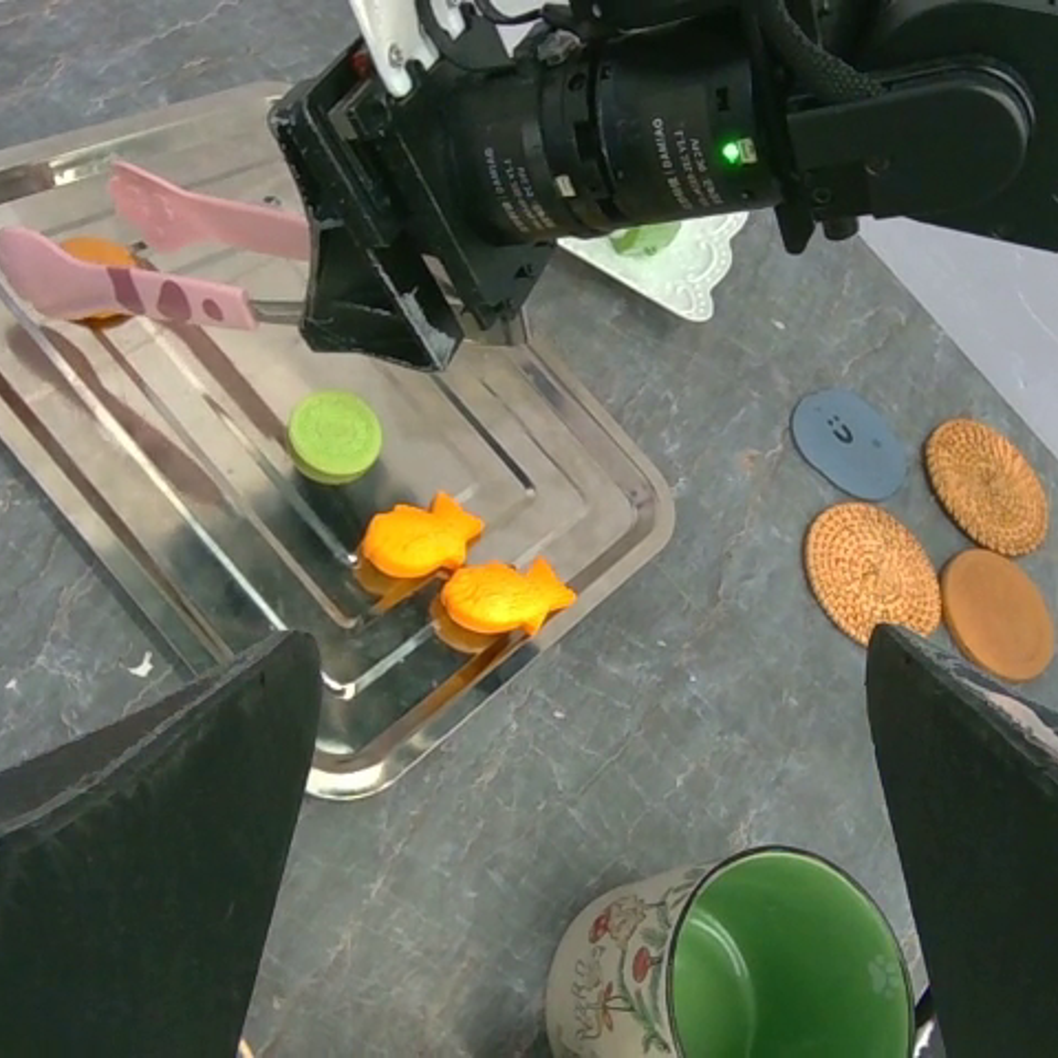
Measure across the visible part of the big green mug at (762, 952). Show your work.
True size ~ 13.7 cm
Edge pixels: (556, 952), (900, 952)
Size in the image = 900 - 556 = 344 px
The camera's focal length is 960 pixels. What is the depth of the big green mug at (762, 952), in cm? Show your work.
Depth = focal length * true size / size in the image = 960 * 13.7 / 344 = 38.2 cm
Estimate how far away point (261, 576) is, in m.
0.423
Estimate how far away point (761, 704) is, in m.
0.508
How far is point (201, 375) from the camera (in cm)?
45.2
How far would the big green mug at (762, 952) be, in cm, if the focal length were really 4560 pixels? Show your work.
Depth = focal length * true size / size in the image = 4560 * 13.7 / 344 = 181.6 cm
